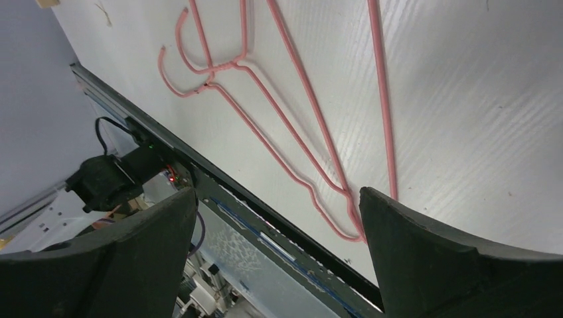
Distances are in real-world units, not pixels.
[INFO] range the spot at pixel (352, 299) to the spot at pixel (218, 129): 29.3 cm
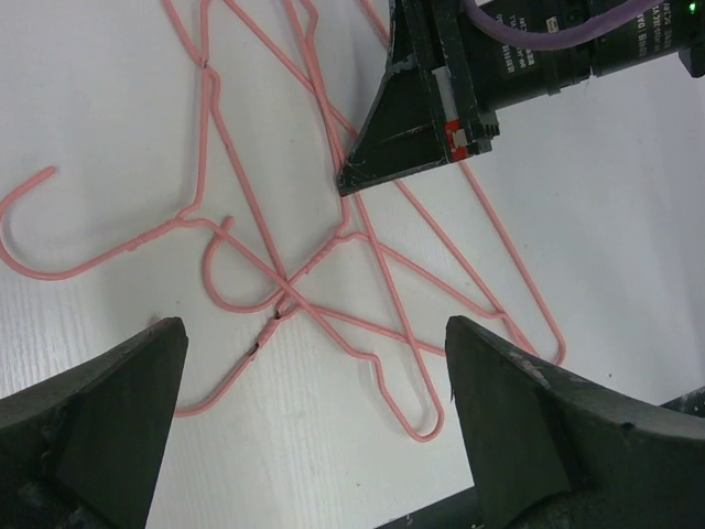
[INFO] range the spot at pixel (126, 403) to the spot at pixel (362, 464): 25.5 cm
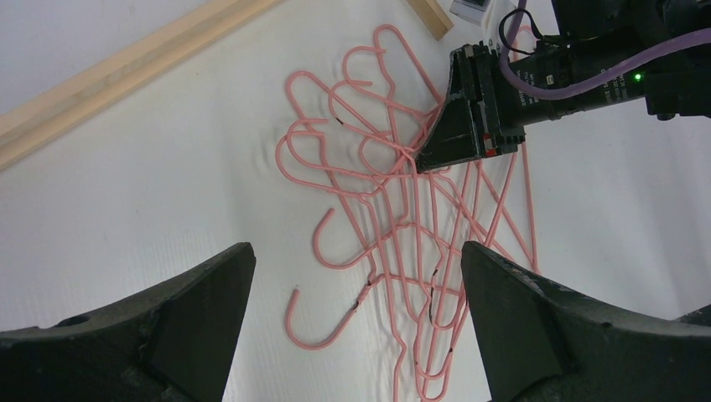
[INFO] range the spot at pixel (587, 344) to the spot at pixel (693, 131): 68.7 cm
